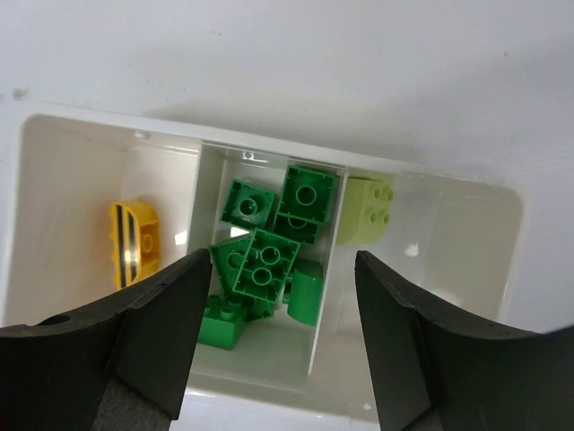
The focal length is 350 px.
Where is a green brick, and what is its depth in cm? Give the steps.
Pixel: (249, 202)
Endpoints: (227, 199), (269, 214)
Apparent size = sqrt((269 - 227)^2 + (214 - 199)^2) = 45 px
Actual size ≈ 3.2 cm
Distance = focal length * actual size / apparent size = 350 * 3.2 / 45 = 24.9 cm
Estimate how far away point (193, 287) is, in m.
0.126
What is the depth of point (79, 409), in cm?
6.5
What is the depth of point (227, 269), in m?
0.257
